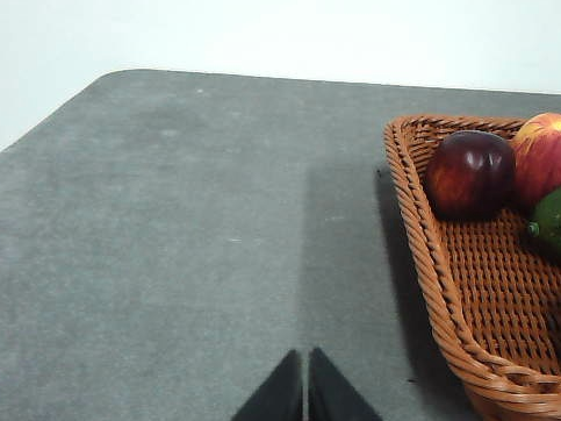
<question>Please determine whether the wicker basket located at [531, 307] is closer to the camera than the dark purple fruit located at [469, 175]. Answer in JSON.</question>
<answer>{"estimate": true}</answer>
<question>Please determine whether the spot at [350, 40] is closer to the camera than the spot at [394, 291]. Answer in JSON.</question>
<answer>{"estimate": false}</answer>
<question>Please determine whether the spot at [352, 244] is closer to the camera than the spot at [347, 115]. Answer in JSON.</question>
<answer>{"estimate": true}</answer>
